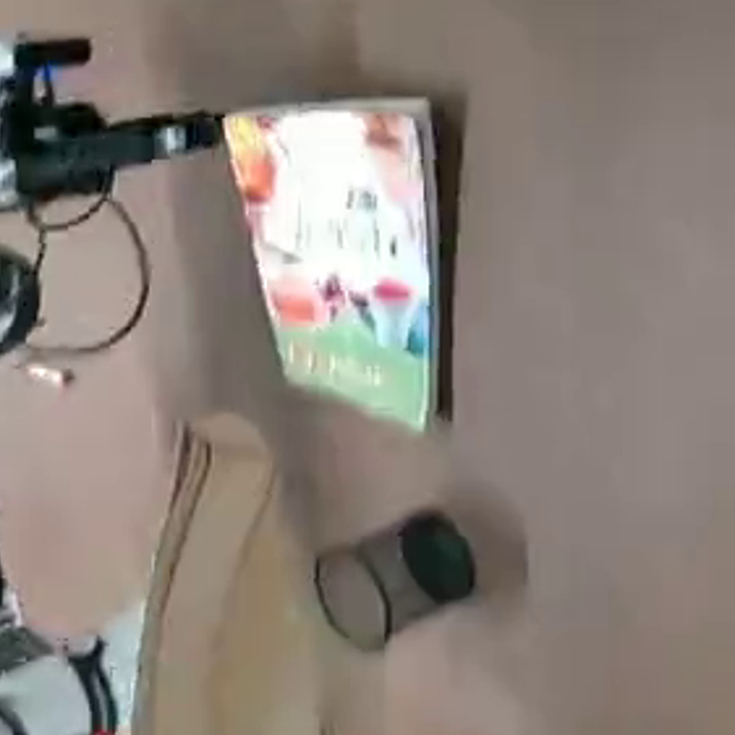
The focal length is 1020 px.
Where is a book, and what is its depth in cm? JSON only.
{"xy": [336, 184], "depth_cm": 79.1}
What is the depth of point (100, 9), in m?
1.01
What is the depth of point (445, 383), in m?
0.77
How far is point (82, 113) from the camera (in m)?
0.76
